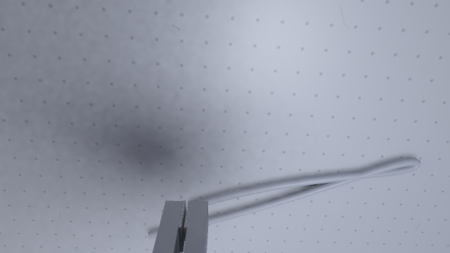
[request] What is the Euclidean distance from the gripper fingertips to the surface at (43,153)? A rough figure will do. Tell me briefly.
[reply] Approximately 10 cm.
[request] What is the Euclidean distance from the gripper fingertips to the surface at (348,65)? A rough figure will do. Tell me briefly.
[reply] Approximately 11 cm.
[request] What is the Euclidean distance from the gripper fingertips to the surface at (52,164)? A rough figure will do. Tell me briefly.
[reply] Approximately 10 cm.
